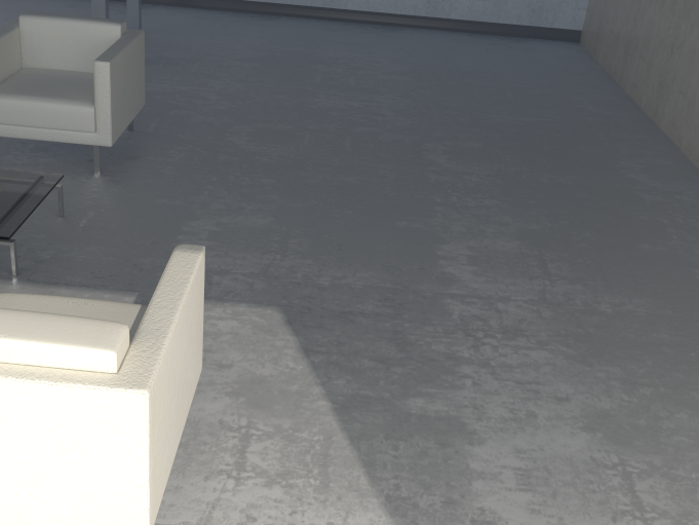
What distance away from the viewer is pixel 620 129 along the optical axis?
21.1 ft

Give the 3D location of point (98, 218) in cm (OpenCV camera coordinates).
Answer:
(-119, -21, 425)

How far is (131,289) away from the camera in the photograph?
3.65 m

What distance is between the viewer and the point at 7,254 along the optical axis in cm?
383

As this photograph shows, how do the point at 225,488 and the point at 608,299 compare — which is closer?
the point at 225,488

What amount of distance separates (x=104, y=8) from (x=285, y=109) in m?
1.67

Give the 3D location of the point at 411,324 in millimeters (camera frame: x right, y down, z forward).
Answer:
(243, 245, 3621)

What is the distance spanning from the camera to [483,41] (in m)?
8.73

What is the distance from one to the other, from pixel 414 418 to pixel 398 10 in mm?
6650

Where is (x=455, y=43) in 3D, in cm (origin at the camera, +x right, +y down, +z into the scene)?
(97, -200, 853)

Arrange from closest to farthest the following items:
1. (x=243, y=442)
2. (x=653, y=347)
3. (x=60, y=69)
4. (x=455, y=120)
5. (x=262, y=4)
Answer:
(x=243, y=442)
(x=653, y=347)
(x=60, y=69)
(x=455, y=120)
(x=262, y=4)

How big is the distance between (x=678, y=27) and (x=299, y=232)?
355cm

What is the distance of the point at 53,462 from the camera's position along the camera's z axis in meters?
2.07

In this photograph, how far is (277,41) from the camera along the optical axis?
7.98m

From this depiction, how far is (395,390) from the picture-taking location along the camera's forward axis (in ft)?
10.4

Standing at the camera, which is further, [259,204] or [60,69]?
[60,69]

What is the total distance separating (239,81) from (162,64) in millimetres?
694

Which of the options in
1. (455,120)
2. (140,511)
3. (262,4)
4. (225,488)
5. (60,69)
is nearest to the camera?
(140,511)

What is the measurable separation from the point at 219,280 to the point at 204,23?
519 centimetres

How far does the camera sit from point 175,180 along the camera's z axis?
15.7 feet

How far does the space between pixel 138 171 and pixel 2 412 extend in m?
2.98

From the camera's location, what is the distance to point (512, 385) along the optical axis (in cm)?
328

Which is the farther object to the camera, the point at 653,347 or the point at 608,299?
the point at 608,299
